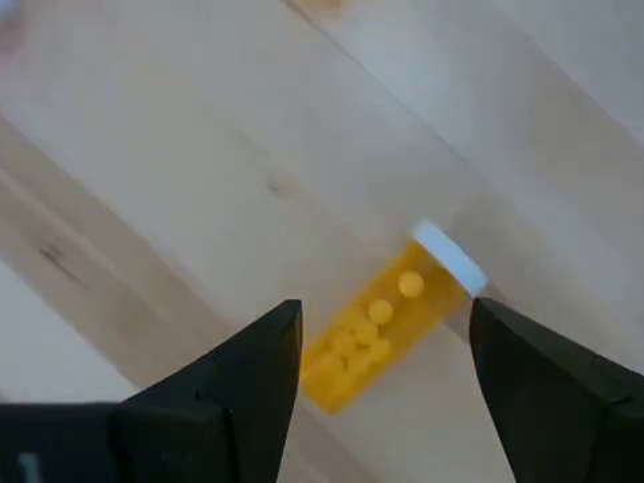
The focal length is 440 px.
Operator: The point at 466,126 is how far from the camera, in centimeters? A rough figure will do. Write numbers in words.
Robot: Fourteen centimetres.
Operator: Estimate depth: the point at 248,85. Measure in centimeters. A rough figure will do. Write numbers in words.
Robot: Fourteen centimetres.
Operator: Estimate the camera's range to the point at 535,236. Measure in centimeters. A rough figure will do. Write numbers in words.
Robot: Fourteen centimetres.
